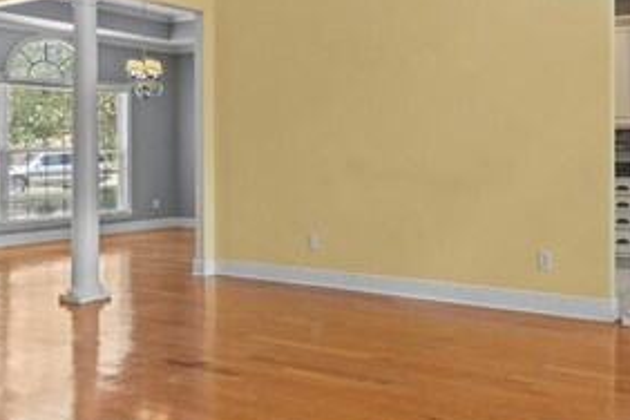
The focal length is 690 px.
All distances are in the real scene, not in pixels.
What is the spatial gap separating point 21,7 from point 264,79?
12.4 ft

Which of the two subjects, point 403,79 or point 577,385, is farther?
point 403,79

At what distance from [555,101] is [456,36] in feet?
3.12

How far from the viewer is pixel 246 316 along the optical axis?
5.19 metres

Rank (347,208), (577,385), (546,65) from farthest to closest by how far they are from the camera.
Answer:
1. (347,208)
2. (546,65)
3. (577,385)

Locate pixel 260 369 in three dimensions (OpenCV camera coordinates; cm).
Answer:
(-27, 86, 398)

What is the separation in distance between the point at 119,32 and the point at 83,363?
646 cm

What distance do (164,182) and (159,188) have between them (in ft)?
0.41

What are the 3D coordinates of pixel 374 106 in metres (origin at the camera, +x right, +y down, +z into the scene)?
(0.51, -0.87, 5.69)

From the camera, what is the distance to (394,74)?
18.2ft

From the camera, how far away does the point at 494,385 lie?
3534 millimetres

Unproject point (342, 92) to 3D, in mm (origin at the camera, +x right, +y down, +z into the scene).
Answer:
(256, -1011, 5885)

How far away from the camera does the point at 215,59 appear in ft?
22.1

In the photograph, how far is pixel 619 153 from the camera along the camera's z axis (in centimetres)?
693

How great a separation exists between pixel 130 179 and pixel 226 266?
163 inches

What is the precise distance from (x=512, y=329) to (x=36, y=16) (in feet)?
22.8

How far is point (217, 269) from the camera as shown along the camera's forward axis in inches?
271

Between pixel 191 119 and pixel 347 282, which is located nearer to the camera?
pixel 347 282

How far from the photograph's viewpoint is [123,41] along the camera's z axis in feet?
32.8

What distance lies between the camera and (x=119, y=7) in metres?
9.34

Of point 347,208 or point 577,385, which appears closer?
point 577,385

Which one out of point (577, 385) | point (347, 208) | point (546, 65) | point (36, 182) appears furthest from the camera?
point (36, 182)

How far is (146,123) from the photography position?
10635mm
